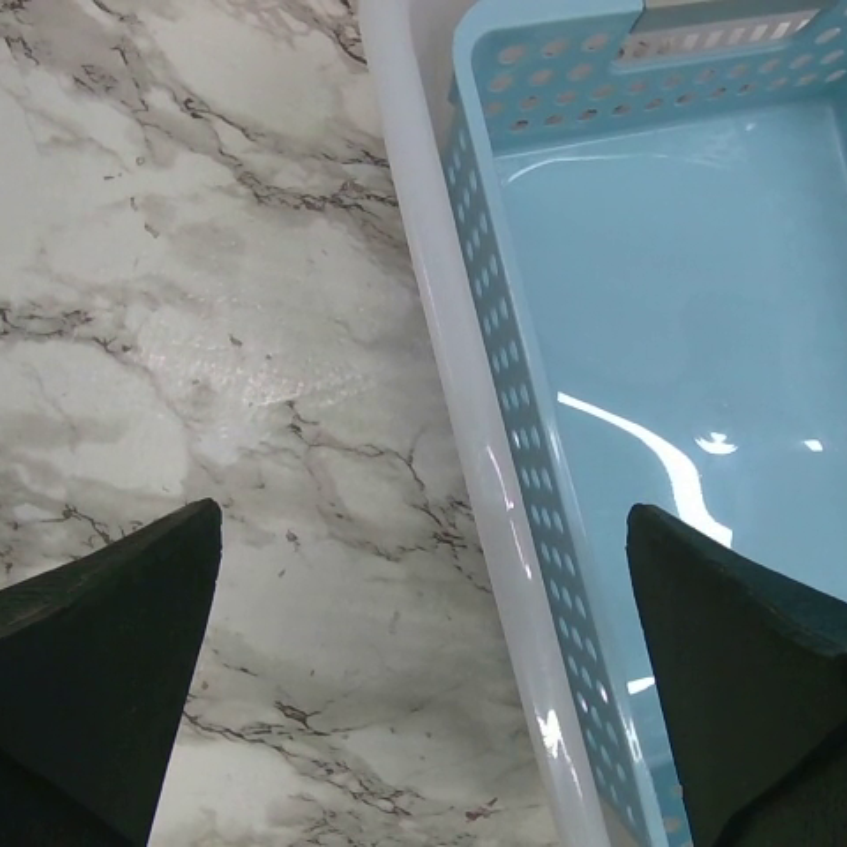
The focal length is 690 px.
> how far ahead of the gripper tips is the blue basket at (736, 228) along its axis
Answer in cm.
19.1 cm.
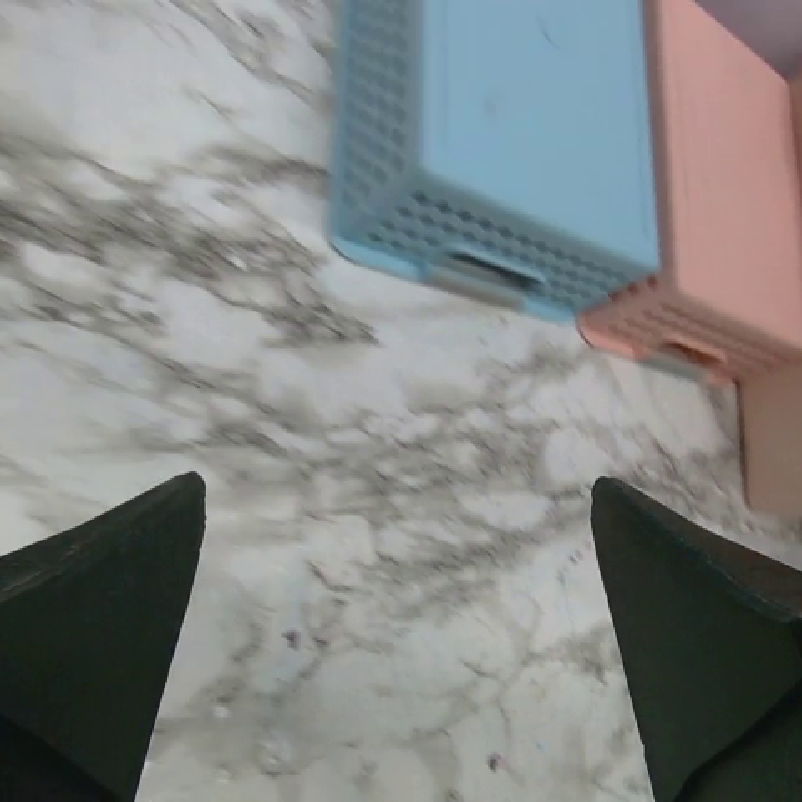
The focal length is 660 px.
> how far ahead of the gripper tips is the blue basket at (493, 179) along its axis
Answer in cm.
23.4 cm.
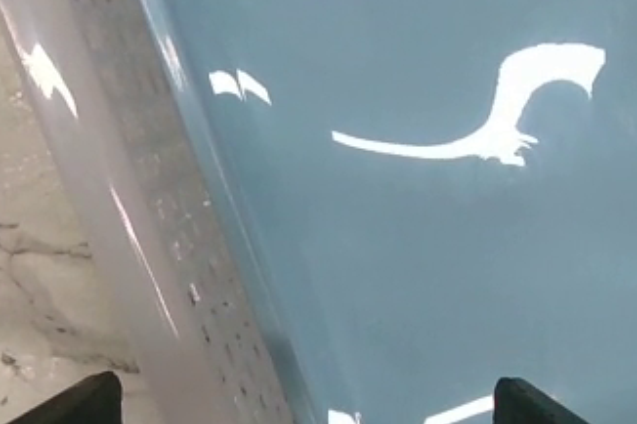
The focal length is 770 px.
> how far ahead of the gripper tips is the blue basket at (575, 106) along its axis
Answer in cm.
15.8 cm.
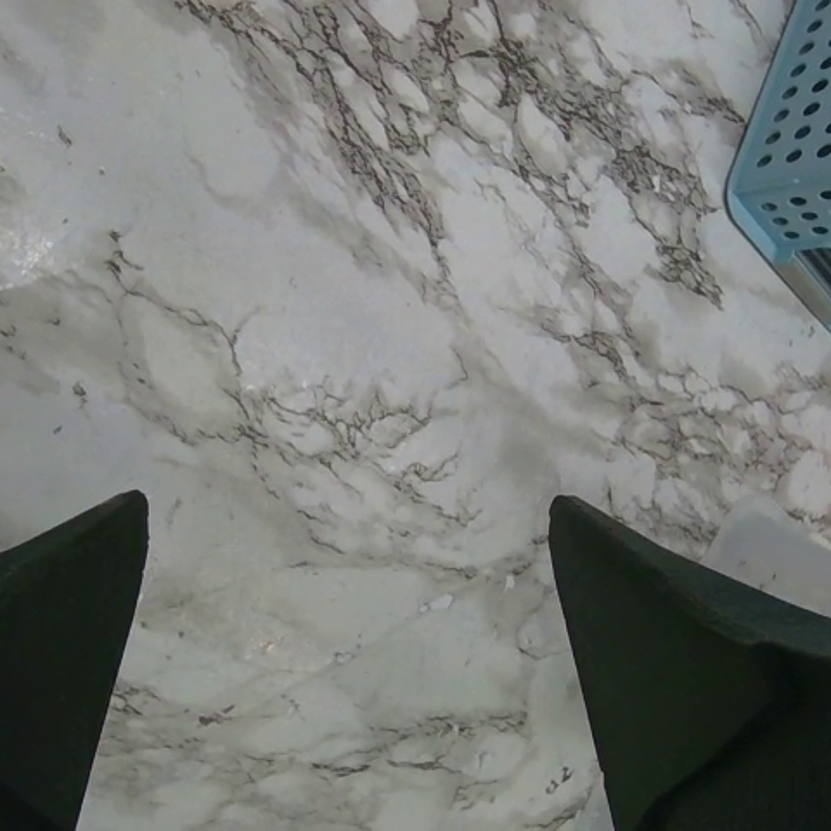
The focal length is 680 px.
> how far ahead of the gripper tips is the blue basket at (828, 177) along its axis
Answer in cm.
24.0 cm.
